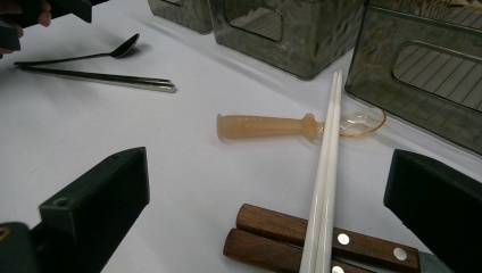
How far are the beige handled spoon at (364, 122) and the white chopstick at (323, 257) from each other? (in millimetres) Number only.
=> 119
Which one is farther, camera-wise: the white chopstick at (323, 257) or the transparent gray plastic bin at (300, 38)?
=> transparent gray plastic bin
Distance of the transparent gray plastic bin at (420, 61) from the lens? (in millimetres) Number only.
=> 224
